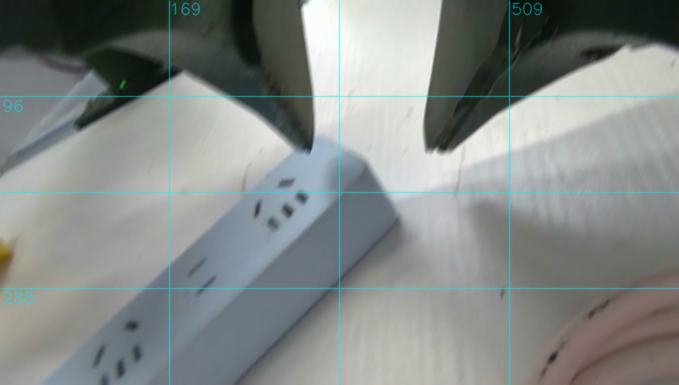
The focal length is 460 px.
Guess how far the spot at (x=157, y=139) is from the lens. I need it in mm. 365 millimetres.
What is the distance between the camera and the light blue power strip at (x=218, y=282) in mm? 153 millimetres.
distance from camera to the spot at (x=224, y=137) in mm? 298 millimetres.
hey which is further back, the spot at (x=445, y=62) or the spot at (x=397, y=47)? The spot at (x=397, y=47).
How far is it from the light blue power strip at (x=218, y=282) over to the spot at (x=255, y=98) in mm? 74 millimetres.
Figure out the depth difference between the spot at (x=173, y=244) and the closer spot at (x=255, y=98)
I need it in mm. 142 millimetres.
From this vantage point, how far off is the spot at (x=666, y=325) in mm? 92 millimetres.
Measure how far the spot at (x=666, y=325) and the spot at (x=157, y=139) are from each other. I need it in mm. 347 millimetres.
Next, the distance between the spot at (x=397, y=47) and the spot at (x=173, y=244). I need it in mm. 156 millimetres.
